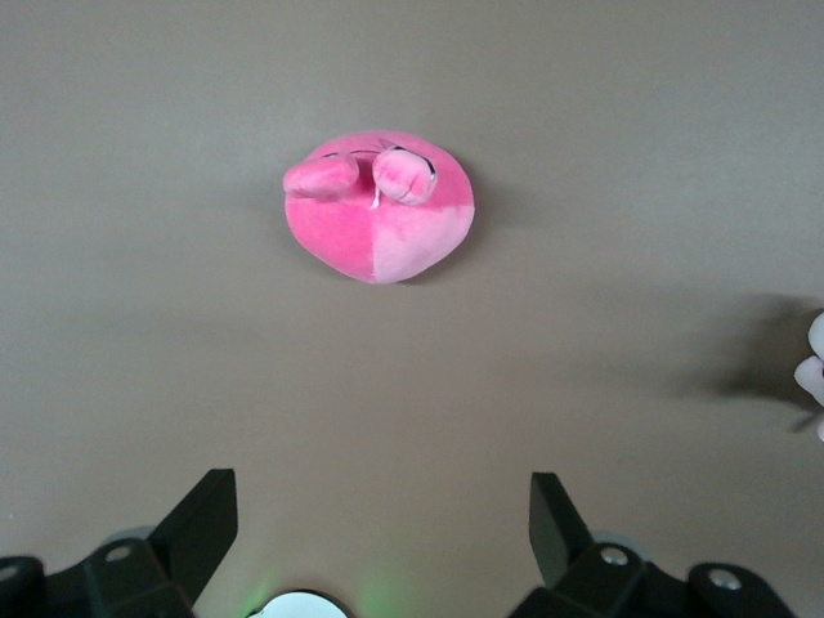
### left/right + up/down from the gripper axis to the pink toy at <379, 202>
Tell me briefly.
It's 0.8 in to the left and 5.3 in up.

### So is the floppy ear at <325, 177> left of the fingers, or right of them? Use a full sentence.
To grasp the floppy ear at <325, 177>, the jaws have to slide left.

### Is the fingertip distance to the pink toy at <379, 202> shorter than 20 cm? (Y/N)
N

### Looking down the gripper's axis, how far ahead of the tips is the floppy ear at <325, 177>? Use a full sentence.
The gripper's remaining advance to be level with the floppy ear at <325, 177> is 9.2 in.

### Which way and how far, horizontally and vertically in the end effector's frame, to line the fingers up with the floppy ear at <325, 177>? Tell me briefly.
You'd move 2.4 in to the left and 5.8 in up.

